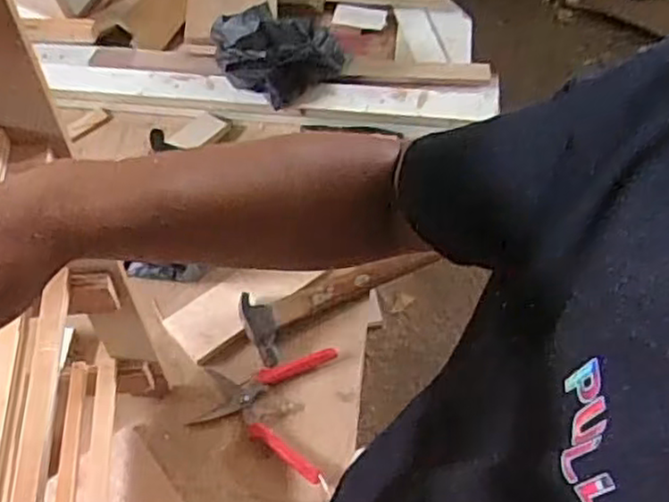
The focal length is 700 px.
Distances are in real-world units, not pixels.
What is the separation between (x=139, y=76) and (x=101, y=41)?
10.7cm

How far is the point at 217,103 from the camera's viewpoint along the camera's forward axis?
3.373 ft

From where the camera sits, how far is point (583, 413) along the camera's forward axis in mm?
295

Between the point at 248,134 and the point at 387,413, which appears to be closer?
the point at 248,134

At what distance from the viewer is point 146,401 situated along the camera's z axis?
31.11 inches

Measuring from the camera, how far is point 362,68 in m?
1.070

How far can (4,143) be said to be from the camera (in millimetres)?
450

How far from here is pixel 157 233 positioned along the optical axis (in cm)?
38.2

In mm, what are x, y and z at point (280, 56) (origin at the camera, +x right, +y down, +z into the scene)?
(-77, -271, 989)

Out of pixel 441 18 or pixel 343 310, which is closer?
pixel 343 310

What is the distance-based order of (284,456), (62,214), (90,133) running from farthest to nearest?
(90,133)
(284,456)
(62,214)

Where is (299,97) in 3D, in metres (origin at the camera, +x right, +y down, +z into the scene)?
(-0.051, -0.222, 1.026)

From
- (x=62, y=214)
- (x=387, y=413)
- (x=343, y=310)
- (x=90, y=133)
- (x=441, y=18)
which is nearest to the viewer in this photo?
(x=62, y=214)

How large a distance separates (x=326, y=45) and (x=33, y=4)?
0.459 meters

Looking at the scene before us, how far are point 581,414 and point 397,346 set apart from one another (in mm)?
1367

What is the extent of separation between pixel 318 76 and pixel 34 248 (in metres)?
0.746

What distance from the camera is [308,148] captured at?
449 millimetres

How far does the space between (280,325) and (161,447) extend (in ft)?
0.635

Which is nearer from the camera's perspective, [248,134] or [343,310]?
[343,310]

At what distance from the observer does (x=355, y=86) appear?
104.3cm

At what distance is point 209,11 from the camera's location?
3.701 feet

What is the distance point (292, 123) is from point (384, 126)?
0.444 ft

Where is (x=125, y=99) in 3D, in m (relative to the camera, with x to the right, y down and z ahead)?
(-0.311, -0.225, 1.035)
